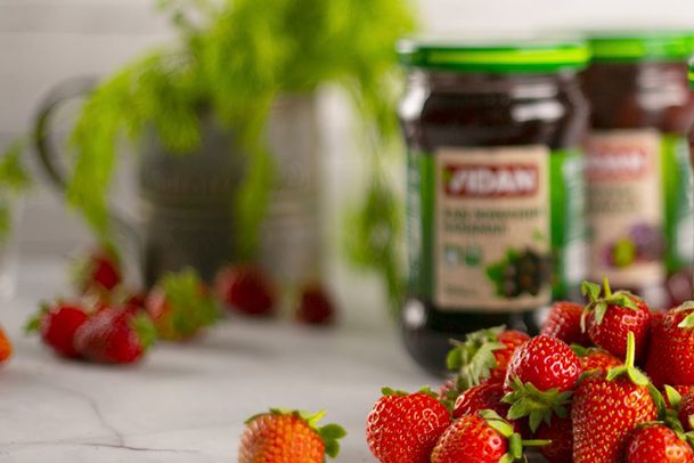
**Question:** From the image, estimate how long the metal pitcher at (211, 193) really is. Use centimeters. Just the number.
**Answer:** 11.8

